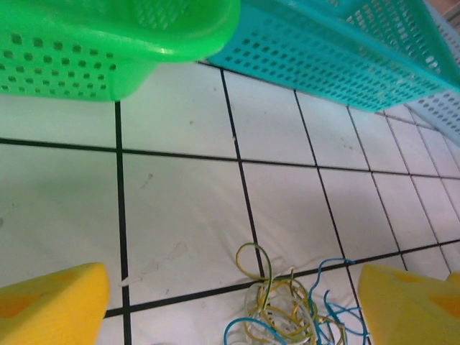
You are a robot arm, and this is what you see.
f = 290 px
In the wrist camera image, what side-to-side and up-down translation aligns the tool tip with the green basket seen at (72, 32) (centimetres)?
5.7 centimeters left / 7.3 centimeters up

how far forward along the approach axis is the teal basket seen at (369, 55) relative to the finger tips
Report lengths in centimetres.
21.3 centimeters

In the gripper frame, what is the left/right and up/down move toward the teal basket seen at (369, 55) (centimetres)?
12.7 centimeters right / 5.5 centimeters up

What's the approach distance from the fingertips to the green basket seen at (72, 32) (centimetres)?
4.2 centimeters

